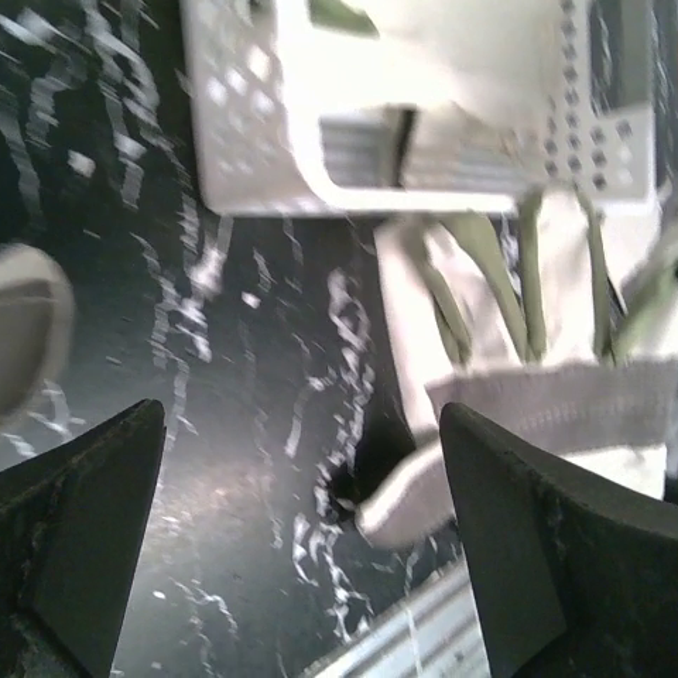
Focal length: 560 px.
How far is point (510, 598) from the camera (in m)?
0.10
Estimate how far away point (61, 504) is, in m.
0.09
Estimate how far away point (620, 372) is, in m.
0.26
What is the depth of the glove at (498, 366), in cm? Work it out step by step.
Real span: about 13.7 cm
Edges: (395, 359), (676, 380)
Span in the image = sqrt((676 - 395)^2 + (380 - 359)^2) = 282 px
Distance from the camera = focal length * real span / span in the image = 560 * 13.7 / 282 = 27.2 cm
